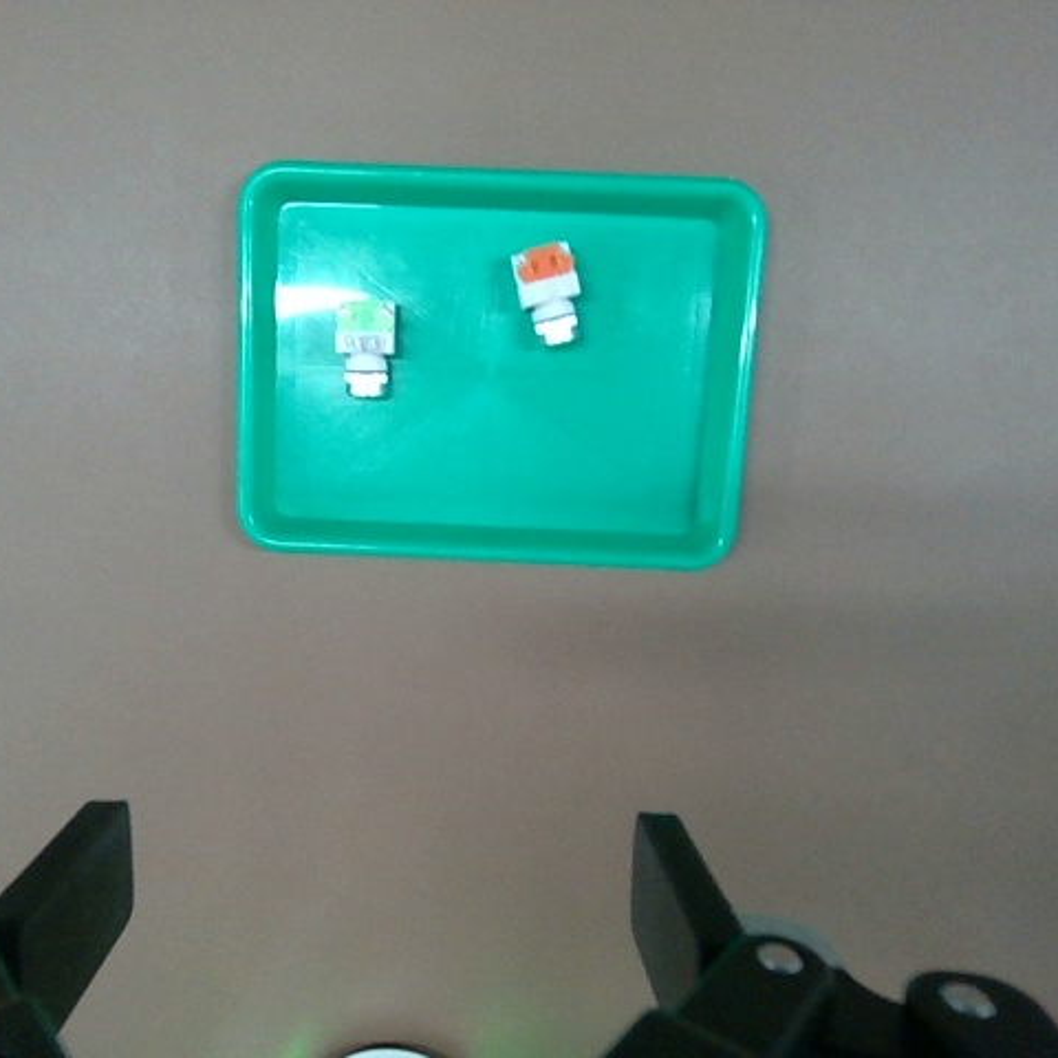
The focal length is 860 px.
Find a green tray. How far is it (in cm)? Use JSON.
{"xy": [594, 450], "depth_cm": 59.2}
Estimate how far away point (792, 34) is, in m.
0.542
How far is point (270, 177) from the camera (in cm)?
54.0
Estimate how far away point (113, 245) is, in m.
0.571
